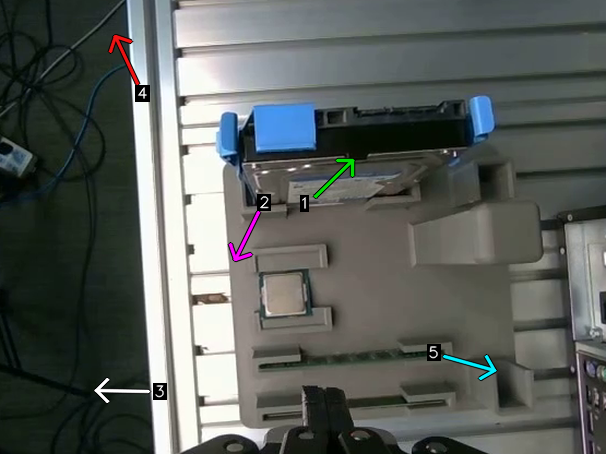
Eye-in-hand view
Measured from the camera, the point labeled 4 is 118 cm away.
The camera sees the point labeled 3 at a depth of 112 cm.
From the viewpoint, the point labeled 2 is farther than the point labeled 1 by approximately 14 cm.
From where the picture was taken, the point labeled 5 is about 33 cm away.
